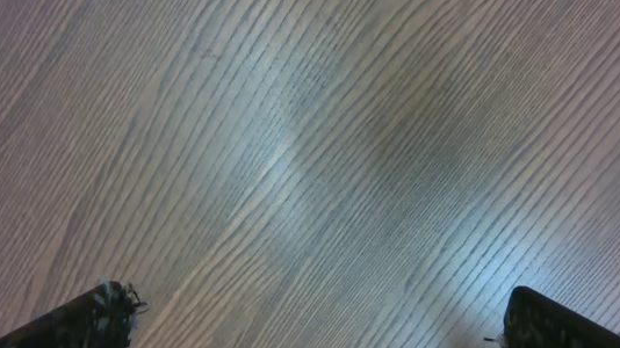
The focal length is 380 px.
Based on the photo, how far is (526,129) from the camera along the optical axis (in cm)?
31.7

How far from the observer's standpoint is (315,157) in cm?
33.3

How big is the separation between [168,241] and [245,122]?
13.4cm

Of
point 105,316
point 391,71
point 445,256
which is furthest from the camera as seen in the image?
point 445,256

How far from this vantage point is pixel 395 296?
353 mm

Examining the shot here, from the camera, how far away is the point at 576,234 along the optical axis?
0.33m

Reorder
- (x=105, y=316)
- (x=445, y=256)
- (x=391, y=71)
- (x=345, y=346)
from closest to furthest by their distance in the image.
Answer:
1. (x=105, y=316)
2. (x=391, y=71)
3. (x=445, y=256)
4. (x=345, y=346)

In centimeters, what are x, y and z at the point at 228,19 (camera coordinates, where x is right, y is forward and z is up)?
(-6.8, 31.5, 13.0)

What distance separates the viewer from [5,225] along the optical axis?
0.36 metres

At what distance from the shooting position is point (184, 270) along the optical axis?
361 millimetres

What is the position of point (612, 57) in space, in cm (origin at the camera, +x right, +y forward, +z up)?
(25.4, 30.1, 9.8)

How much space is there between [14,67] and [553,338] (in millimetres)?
422

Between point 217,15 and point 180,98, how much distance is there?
0.08 meters

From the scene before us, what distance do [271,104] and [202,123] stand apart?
0.06 m

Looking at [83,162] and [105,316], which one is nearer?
[105,316]

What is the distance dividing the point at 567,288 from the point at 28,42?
1.741ft

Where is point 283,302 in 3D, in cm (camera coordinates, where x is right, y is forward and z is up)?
(-2.4, 36.0, -12.1)

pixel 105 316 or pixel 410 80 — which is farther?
pixel 410 80

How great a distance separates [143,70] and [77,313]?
11.56 inches

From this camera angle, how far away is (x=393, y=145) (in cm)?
32.7

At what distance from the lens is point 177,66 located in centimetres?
32.5

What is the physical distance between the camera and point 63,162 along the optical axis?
1.142 ft

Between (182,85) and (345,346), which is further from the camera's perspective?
(345,346)
